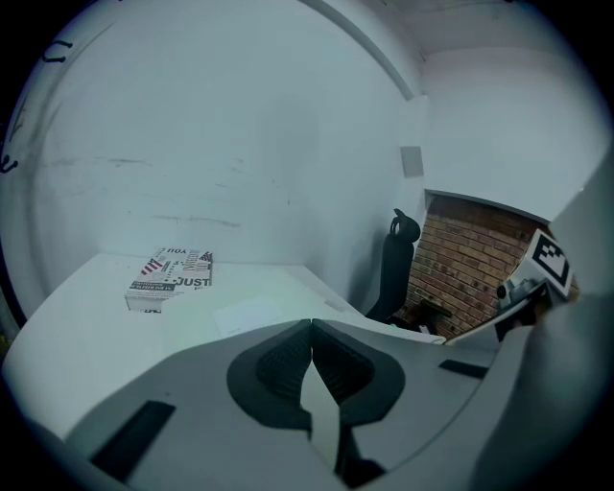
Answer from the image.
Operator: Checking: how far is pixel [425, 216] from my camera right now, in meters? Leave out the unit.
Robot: 0.95
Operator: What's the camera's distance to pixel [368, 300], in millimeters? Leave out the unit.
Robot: 1154
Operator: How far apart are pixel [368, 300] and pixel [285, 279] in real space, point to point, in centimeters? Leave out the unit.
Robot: 97
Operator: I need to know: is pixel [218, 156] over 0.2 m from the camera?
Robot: yes
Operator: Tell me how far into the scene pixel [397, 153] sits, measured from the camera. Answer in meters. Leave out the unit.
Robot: 0.80
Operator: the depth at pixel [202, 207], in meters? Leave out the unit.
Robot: 0.38
